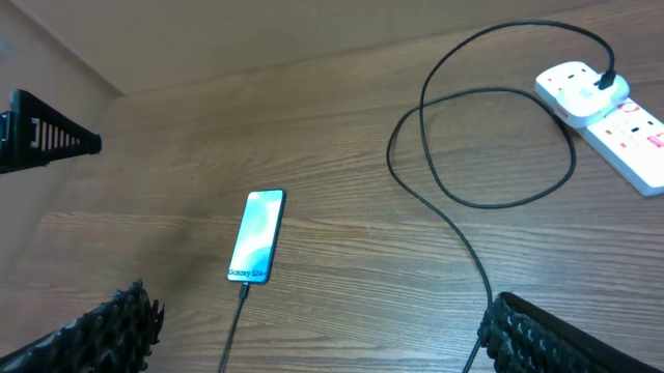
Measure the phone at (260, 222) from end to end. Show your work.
True span ≈ 15.5 cm
Edge pixels: (246, 281), (269, 190)
Apparent span = √((269 - 246)² + (281 - 190)²) = 94 px
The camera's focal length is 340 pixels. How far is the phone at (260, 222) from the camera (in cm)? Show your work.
Distance = focal length × true span / apparent span = 340 × 15.5 / 94 = 56.1 cm
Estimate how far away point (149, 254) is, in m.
0.632
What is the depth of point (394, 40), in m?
0.653
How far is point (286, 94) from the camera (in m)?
0.702
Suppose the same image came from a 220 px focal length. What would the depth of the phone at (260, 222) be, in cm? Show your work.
Distance = focal length × true span / apparent span = 220 × 15.5 / 94 = 36.3 cm
